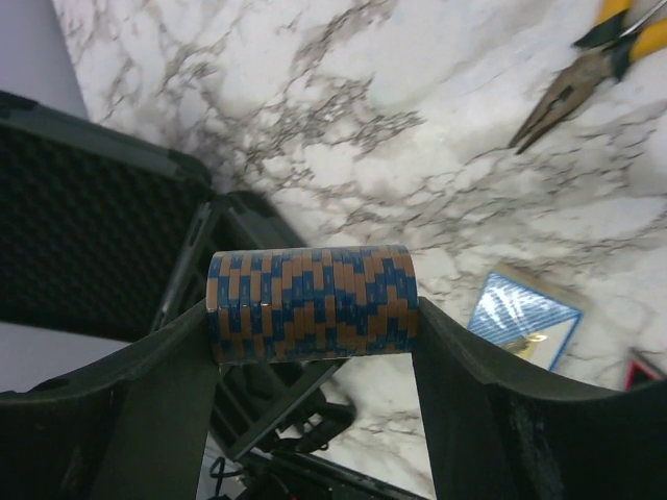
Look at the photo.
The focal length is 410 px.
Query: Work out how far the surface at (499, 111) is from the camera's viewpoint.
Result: 277 millimeters
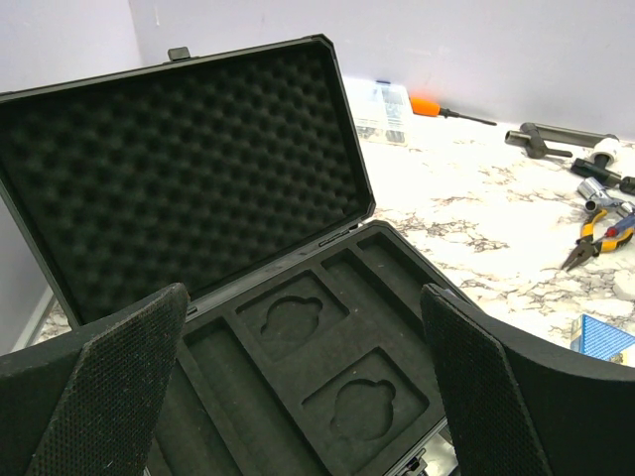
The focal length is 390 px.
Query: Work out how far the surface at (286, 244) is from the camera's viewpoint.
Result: 428 millimeters
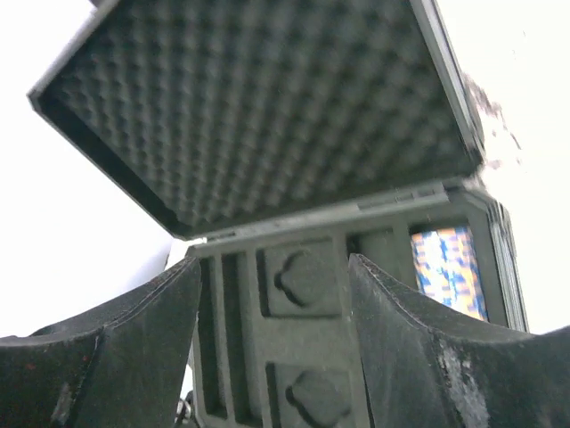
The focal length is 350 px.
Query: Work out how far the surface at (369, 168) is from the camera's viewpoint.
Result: 267 millimeters
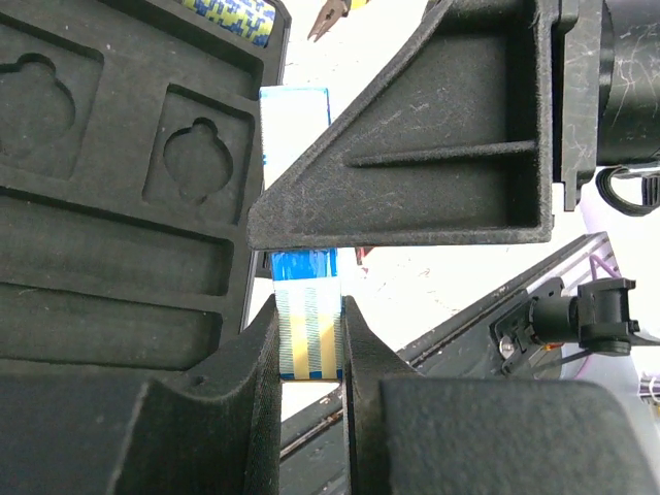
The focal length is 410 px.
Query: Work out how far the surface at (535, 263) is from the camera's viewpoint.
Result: 612 millimeters
